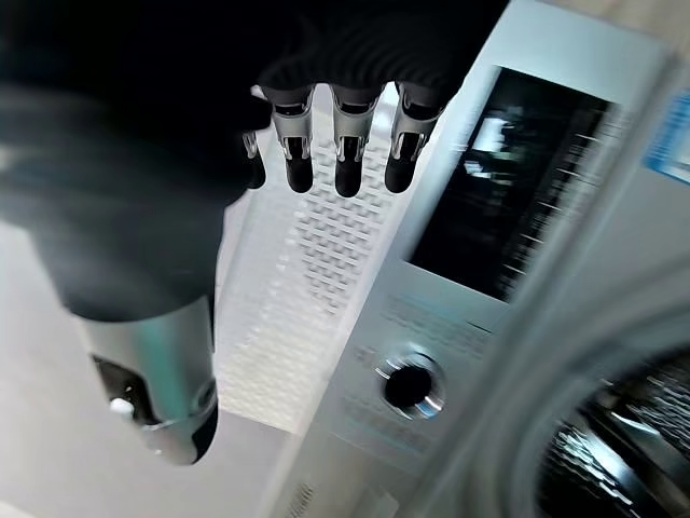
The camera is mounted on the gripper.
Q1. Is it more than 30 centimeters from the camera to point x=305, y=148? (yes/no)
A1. No

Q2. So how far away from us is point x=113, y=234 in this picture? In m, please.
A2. The camera is 0.050 meters from point x=113, y=234.

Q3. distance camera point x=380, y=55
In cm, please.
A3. About 7.2 centimeters from the camera.

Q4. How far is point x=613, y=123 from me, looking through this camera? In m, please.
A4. The camera is 0.260 meters from point x=613, y=123.

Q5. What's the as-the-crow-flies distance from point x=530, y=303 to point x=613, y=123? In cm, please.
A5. Somewhere around 15.2 centimeters.

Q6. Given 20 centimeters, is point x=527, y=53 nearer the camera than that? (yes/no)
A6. No

